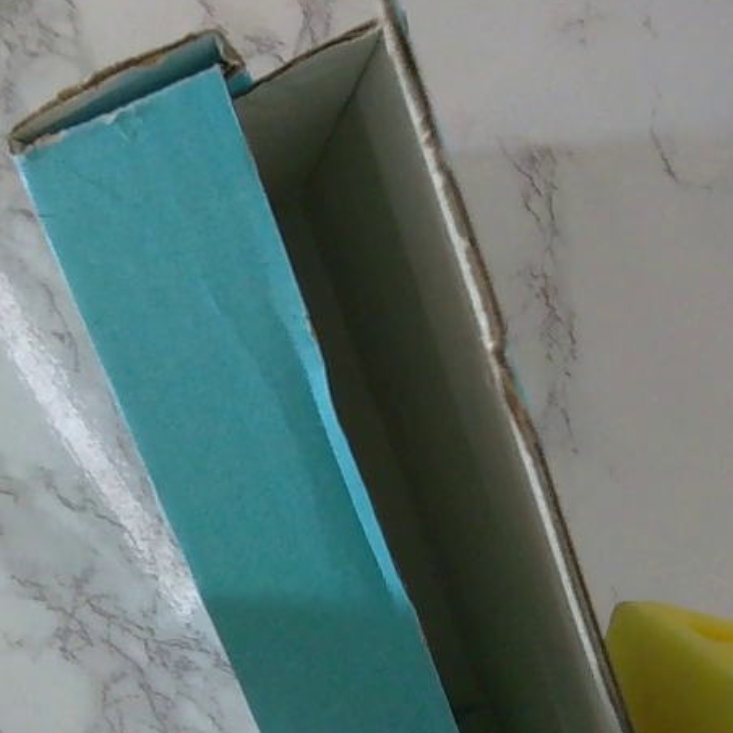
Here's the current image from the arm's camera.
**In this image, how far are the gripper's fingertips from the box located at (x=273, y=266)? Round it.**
2 inches

